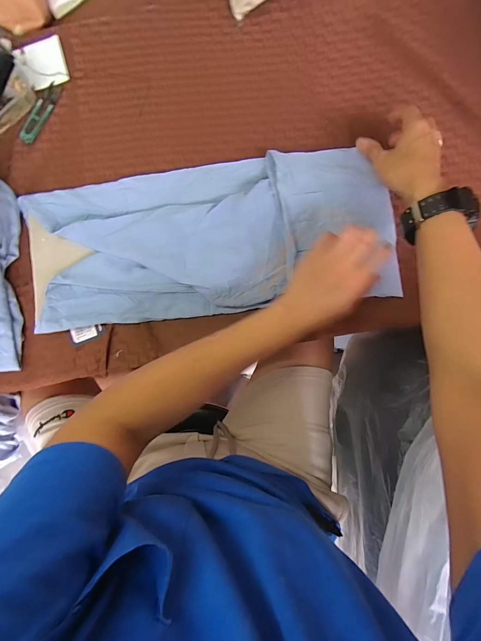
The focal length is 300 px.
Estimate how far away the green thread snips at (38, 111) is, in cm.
46.3
